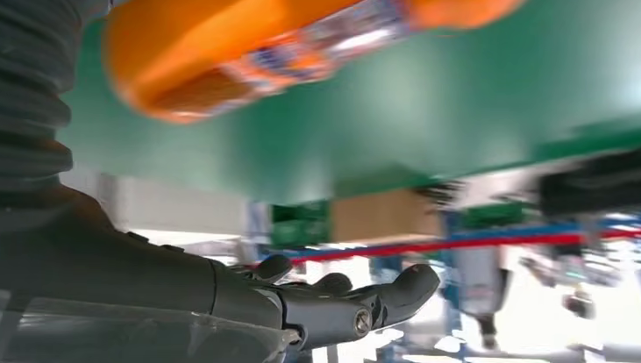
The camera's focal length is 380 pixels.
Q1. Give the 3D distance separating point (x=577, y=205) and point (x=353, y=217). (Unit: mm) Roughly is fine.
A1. 504

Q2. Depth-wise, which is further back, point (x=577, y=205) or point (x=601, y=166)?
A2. point (x=577, y=205)

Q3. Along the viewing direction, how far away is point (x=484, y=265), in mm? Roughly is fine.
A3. 2773

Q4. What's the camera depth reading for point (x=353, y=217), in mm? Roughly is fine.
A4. 913

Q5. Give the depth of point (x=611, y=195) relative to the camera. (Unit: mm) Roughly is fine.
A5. 779

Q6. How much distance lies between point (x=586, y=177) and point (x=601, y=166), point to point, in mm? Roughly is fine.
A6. 33

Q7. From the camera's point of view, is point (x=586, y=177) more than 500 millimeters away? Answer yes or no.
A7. Yes.

